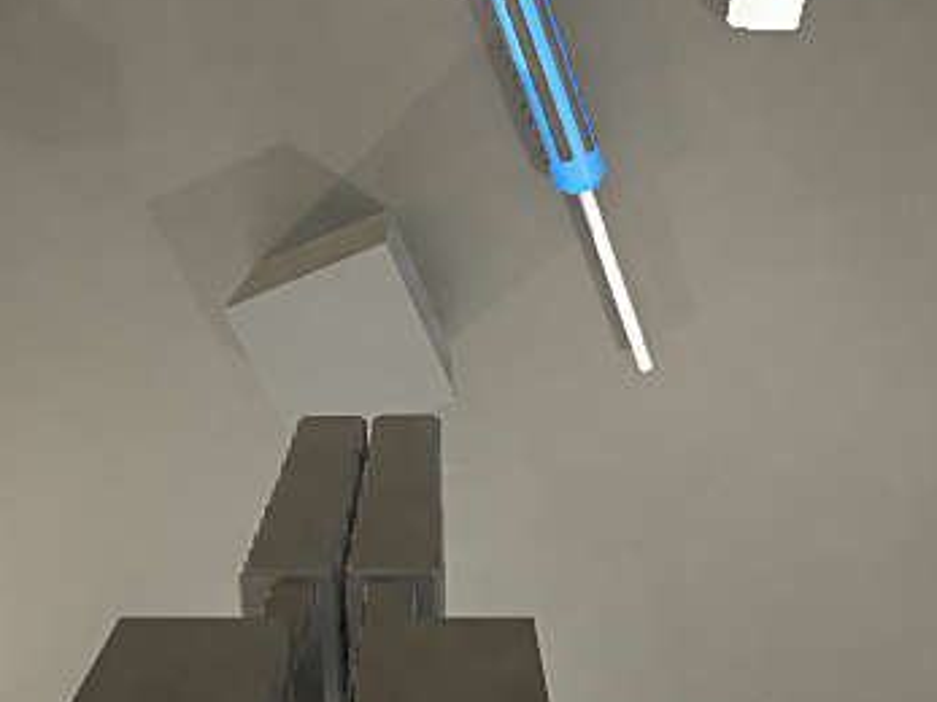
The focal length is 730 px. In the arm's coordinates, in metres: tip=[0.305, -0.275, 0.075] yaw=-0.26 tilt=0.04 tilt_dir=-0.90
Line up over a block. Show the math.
Block: at (344, 328)
Where the gripper would land: (383, 333)
Gap right in the picture ≈ -0.009 m
Gap up in the picture ≈ 0.002 m
Picture right, in the arm's axes = (cos(yaw), sin(yaw)) = (cos(-0.26), sin(-0.26)) = (0.966, -0.257)
Picture up, in the arm's axes = (-sin(yaw), cos(yaw)) = (0.257, 0.966)
Move = gap right * picture right + gap up * picture up = -0.009 * (0.966, -0.257) + 0.002 * (0.257, 0.966) = (-0.008, 0.004) m
New position = tip + move = (0.305, -0.275) + (-0.008, 0.004) = (0.297, -0.271) m
Length of the move = sqrt((-0.008)^2 + 0.004^2) = 0.009 m
Lined up before the move (within 0.02 m)? 0.009 < 0.02, so yes
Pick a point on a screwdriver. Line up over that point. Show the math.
Screwdriver: at (554, 109)
Where the gripper would land: (383, 333)
Gap right in the picture ≈ 0.044 m
Gap up in the picture ≈ 0.050 m
Picture right, in the arm's axes = (cos(yaw), sin(yaw)) = (cos(-0.26), sin(-0.26)) = (0.966, -0.257)
Picture up, in the arm's axes = (-sin(yaw), cos(yaw)) = (0.257, 0.966)
Move = gap right * picture right + gap up * picture up = 0.044 * (0.966, -0.257) + 0.050 * (0.257, 0.966) = (0.055, 0.037) m
New position = tip + move = (0.305, -0.275) + (0.055, 0.037) = (0.360, -0.238) m
Length of the move = sqrt(0.055^2 + 0.037^2) = 0.066 m
Lined up before the move (within 0.02 m)? 0.066 >= 0.02, so no
